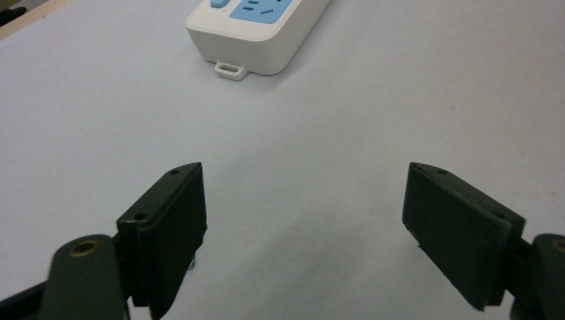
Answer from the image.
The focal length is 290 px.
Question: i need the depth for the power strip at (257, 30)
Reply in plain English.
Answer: Approximately 17.0 centimetres.

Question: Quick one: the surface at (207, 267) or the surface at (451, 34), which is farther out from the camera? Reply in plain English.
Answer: the surface at (451, 34)

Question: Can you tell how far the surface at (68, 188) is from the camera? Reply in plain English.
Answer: Around 17.5 centimetres.

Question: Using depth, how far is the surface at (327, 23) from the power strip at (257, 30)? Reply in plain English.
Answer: Straight line: 6.5 centimetres.

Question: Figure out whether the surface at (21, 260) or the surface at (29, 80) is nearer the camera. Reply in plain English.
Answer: Going with the surface at (21, 260).

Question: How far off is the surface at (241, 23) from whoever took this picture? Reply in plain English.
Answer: Somewhere near 17.7 centimetres.

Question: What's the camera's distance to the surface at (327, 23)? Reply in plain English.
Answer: It's roughly 20.9 centimetres from the lens.

